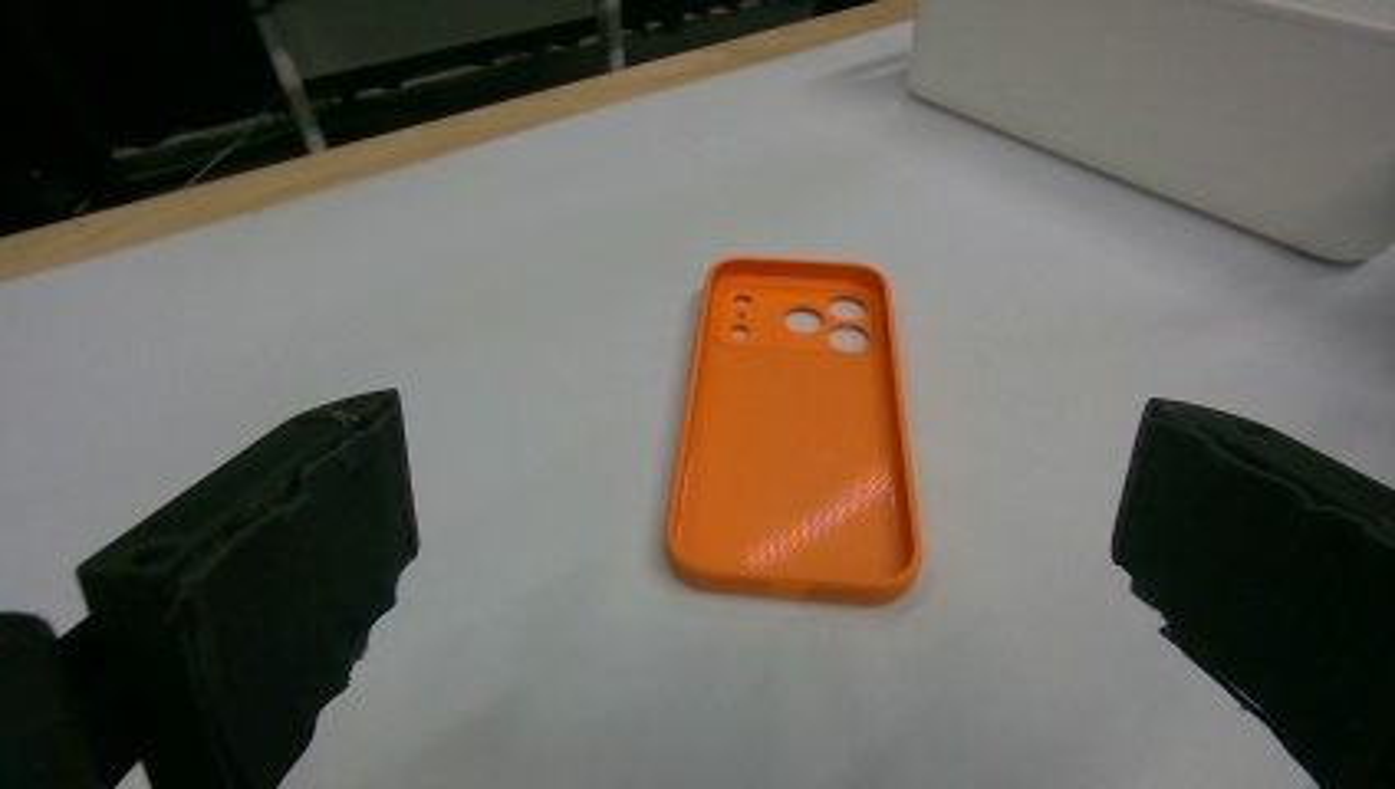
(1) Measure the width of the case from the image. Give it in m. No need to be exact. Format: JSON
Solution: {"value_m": 0.08}
